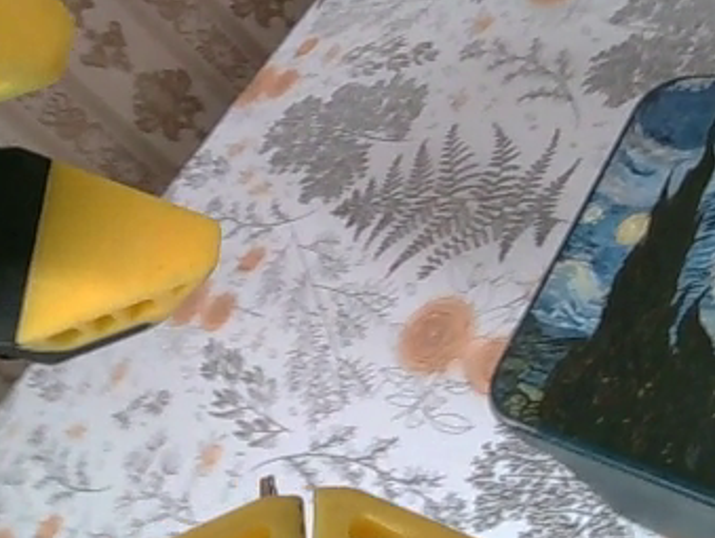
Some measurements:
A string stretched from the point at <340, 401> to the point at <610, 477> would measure 19 cm.
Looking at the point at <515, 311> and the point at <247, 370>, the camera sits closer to the point at <515, 311>.
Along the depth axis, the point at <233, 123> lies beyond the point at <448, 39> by 14 cm.
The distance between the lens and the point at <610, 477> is 23 cm.
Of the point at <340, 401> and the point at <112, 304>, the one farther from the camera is the point at <340, 401>.
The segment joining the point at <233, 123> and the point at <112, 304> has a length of 46 cm.
